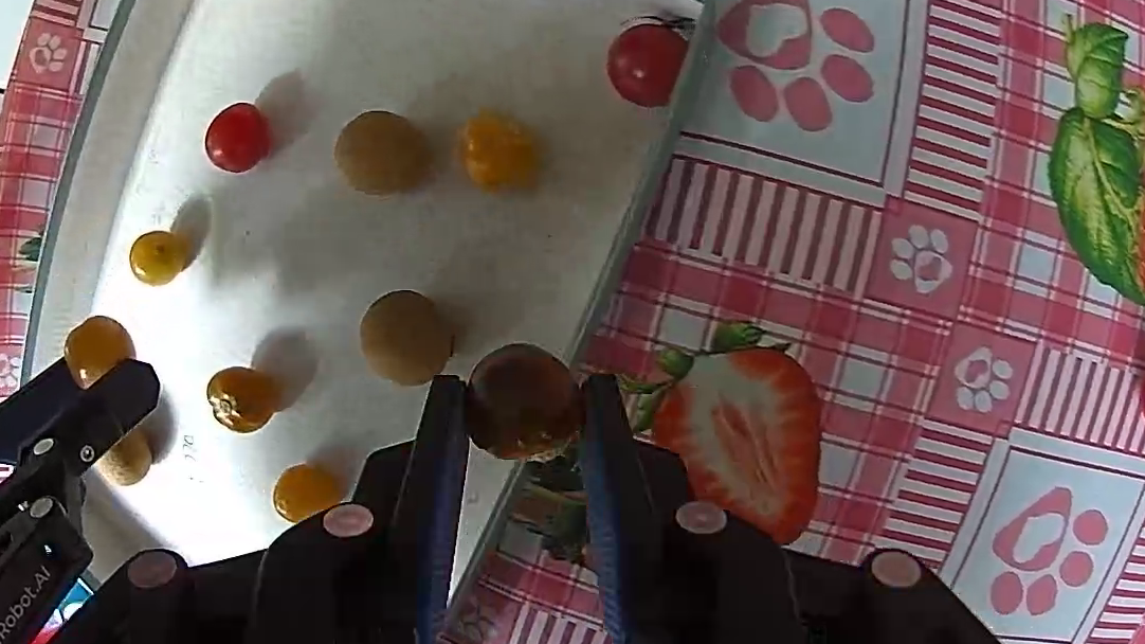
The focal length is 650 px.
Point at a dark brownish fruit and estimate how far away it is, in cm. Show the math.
Position in the image: (520, 398)
Opposite edges: (524, 343), (524, 460)
Size in pixels = 460 − 343 = 117 px
Physical size ≈ 2.3 cm
Distance = focal length × physical size / size in pixels = 650 × 2.3 / 117 = 12.8 cm
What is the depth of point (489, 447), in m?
0.122
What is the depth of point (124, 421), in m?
0.164
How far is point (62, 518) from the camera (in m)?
0.108
